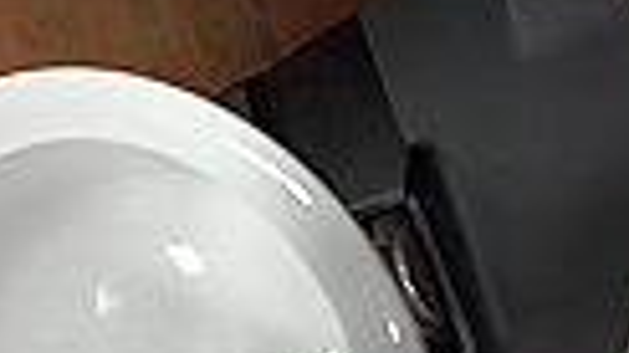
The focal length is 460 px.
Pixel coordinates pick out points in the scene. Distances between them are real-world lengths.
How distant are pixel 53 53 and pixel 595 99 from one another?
54.25 inches

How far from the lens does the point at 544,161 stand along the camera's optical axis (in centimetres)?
41.7

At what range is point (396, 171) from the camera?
0.51 metres

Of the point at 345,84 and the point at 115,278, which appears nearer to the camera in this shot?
the point at 115,278

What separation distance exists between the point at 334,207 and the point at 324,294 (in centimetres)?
2.8

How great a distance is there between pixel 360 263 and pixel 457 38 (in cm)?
37.6

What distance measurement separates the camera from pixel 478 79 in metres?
0.44

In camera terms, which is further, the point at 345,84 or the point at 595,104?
the point at 345,84

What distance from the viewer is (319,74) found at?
1.956ft

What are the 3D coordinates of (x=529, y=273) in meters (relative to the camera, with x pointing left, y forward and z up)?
(-0.191, 0.420, -0.087)

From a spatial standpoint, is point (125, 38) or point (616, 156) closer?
point (616, 156)

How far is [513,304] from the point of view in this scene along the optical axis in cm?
42.5

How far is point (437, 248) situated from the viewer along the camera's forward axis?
1.444 feet

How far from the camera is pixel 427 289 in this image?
41.9 centimetres

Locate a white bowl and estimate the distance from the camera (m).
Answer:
[99,283], 0.167 m

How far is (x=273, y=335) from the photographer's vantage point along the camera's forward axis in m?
0.16

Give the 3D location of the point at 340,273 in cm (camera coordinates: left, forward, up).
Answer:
(-0.7, 13.6, -2.9)
